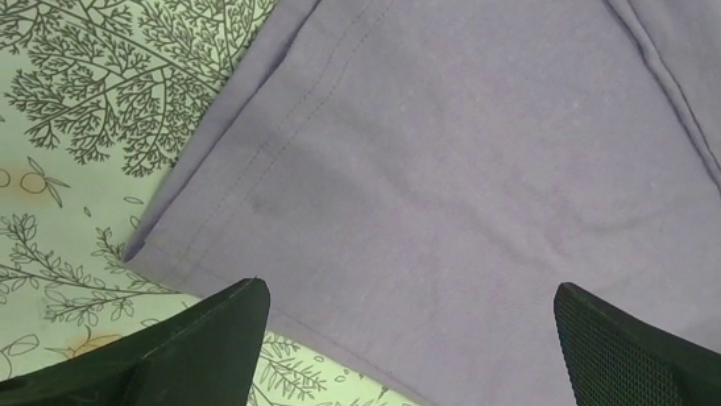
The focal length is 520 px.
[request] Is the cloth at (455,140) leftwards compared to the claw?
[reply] no
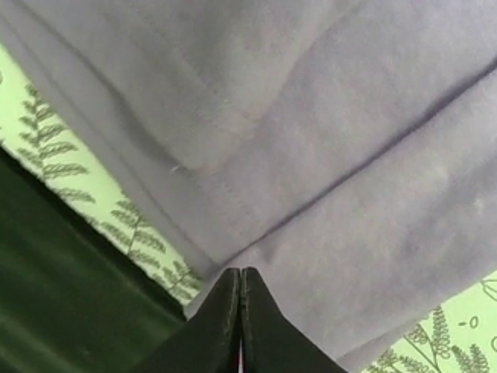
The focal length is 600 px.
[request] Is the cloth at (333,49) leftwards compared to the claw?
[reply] no
